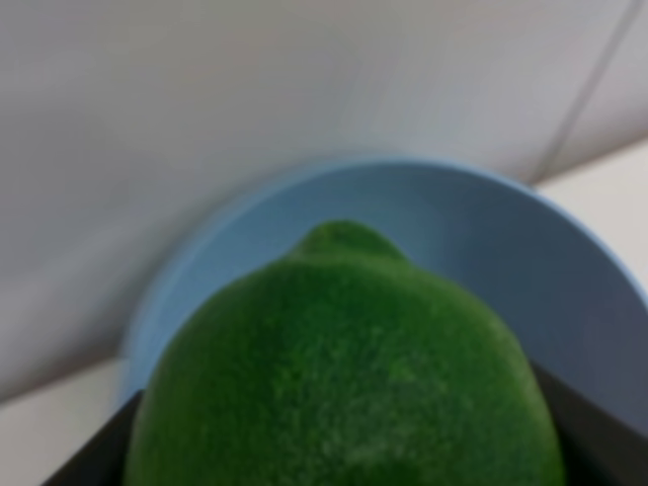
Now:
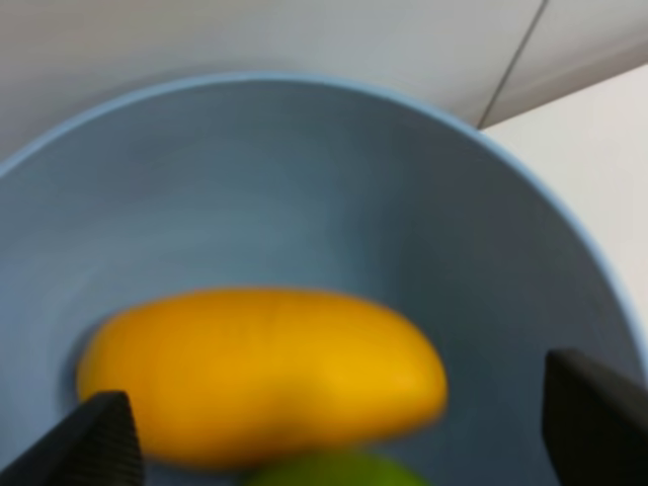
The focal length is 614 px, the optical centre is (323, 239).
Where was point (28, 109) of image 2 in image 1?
[227, 192]
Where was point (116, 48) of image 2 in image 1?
[289, 150]
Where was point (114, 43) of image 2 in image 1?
[289, 147]
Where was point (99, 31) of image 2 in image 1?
[281, 141]
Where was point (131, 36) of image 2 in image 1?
[299, 142]
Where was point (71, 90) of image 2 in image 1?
[255, 178]
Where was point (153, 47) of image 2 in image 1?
[311, 148]
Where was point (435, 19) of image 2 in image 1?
[506, 115]
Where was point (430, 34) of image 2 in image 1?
[501, 126]
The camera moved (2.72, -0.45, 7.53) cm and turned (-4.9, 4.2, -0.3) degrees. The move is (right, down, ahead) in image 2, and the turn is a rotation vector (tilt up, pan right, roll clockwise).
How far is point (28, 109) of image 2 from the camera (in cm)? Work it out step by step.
Same point in image 1: (227, 192)
Lens distortion: small
Corrected for the turn = (227, 192) rotated by (4.9, -4.2, 0.3) degrees = (179, 137)
Shift in x = 179 − 28 = 151 px
Pixels from centre = 179 − 323 = -144 px
Depth = (focal length × move right − pixels from centre × move ahead) ÷ shift = (614 × 2.72 − (-144) × 7.53) ÷ 151 = (1670.08 − (-1084.32)) ÷ 151 = 2754.4 ÷ 151 = 18.2 cm
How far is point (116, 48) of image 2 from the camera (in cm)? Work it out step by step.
Same point in image 1: (289, 150)
Lens distortion: small
Corrected for the turn = (289, 150) rotated by (4.9, -4.2, 0.3) degrees = (243, 94)
Shift in x = 243 − 116 = 127 px
Pixels from centre = 243 − 323 = -80 px
Depth = (focal length × move right − pixels from centre × move ahead) ÷ shift = (614 × 2.72 − (-80) × 7.53) ÷ 127 = (1670.08 − (-602.4)) ÷ 127 = 2272.48 ÷ 127 = 17.9 cm
